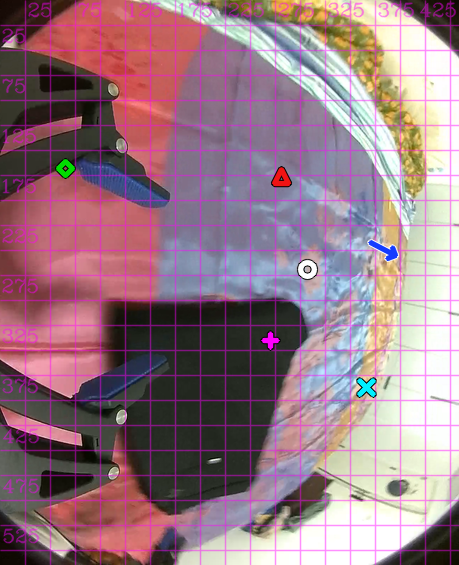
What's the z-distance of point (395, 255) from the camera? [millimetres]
Somewhere near 778 millimetres.
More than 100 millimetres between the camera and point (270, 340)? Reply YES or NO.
YES
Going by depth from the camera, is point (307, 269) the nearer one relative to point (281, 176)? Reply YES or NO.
NO
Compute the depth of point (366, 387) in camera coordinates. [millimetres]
Around 801 millimetres.
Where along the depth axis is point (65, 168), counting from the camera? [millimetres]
120 millimetres.
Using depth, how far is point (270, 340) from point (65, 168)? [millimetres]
Somewhere around 278 millimetres.
